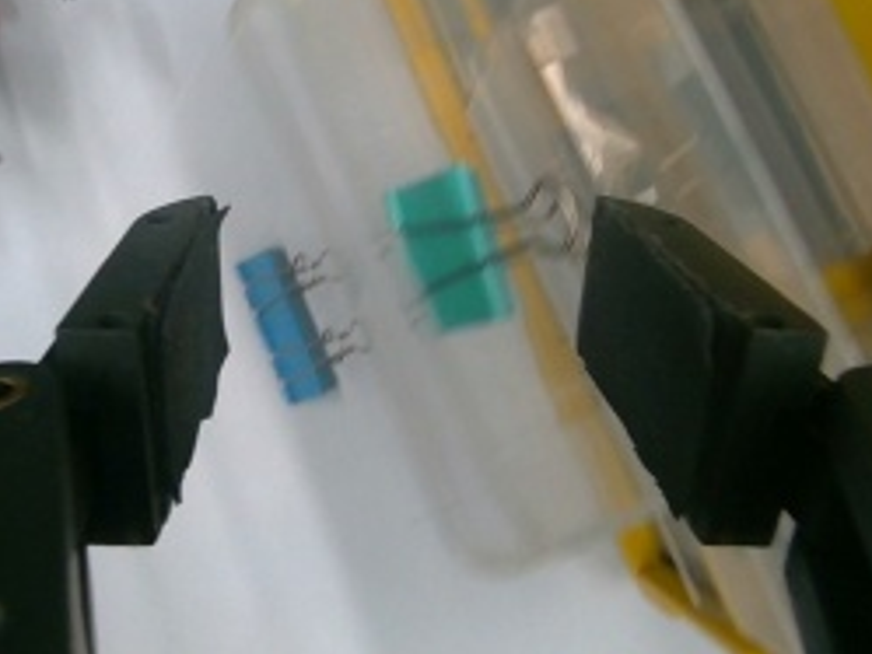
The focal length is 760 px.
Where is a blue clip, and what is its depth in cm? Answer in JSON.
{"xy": [267, 274], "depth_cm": 41.0}
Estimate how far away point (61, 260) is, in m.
0.428
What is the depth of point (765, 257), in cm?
14.5
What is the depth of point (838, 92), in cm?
20.7
